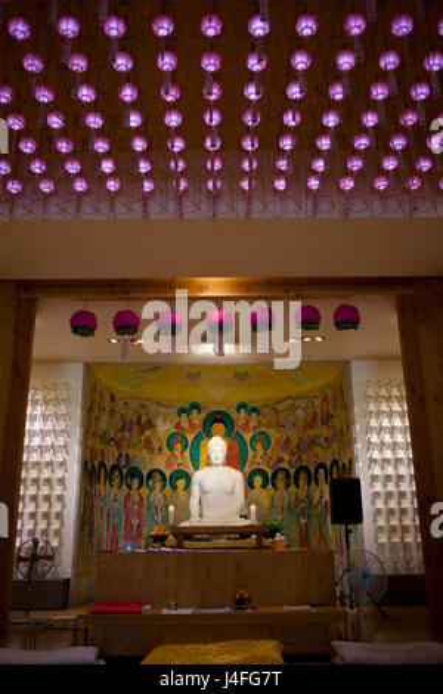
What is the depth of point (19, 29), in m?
3.719
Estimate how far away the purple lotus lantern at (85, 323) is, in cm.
614.8
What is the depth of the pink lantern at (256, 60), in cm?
386.2
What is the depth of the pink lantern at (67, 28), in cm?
368.2
